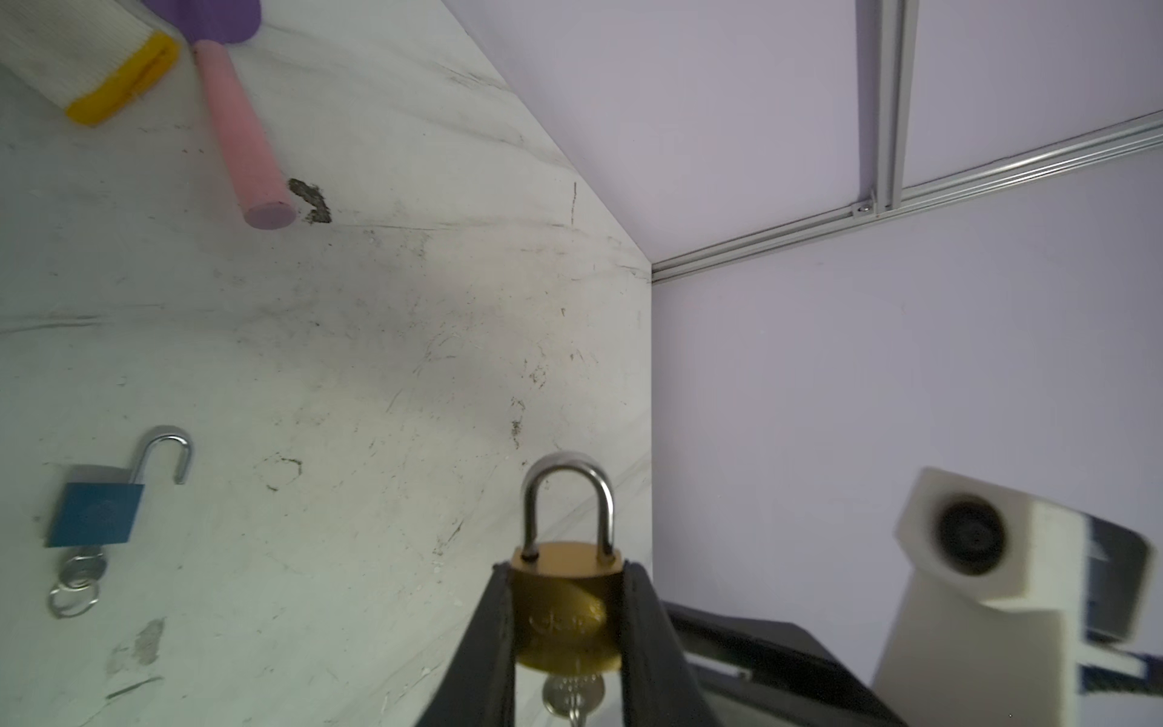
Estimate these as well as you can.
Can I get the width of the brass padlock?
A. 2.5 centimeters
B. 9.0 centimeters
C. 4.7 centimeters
A.
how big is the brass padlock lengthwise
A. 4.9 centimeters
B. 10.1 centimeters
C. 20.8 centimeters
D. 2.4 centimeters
A.
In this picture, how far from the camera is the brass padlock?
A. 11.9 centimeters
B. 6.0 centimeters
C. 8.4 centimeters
C.
